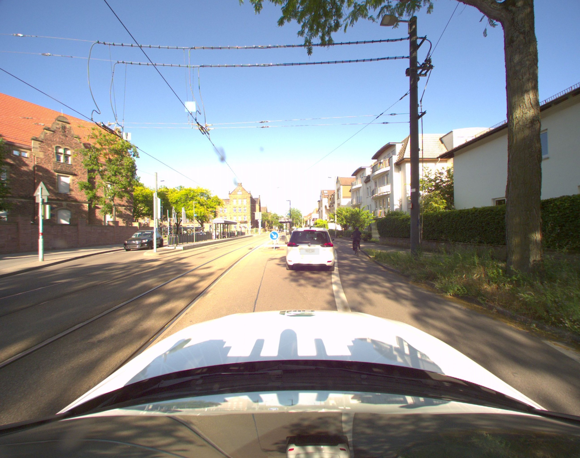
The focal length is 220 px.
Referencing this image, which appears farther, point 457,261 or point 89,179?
point 89,179

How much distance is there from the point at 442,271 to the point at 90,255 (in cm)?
1985

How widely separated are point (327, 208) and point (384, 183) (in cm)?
3645

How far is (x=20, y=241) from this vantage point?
1508cm

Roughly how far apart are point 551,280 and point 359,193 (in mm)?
33149

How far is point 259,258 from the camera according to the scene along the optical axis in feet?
38.5

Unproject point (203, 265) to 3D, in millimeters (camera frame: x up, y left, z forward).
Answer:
(-1672, 4069, 9729)

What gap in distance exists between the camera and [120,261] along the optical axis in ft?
37.5

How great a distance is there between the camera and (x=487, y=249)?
578 centimetres

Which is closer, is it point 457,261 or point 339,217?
point 457,261

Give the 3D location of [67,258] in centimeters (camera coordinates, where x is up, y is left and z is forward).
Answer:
(-174, 1317, 1261)

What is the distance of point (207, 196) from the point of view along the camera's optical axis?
188ft

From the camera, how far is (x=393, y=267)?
8.29 m

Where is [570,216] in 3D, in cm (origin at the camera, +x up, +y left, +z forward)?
(33, -843, 662)

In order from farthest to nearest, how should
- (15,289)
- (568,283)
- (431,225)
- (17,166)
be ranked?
(17,166) > (431,225) > (15,289) > (568,283)

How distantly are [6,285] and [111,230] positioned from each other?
21546 mm

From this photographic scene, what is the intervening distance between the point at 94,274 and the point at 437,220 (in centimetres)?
1584

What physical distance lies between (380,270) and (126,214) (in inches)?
1732

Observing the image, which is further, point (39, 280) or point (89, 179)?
point (89, 179)

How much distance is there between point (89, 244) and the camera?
21.1 m

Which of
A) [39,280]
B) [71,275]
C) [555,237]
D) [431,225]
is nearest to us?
[555,237]

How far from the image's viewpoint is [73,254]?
14569 millimetres

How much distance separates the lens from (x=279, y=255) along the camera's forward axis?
1307cm
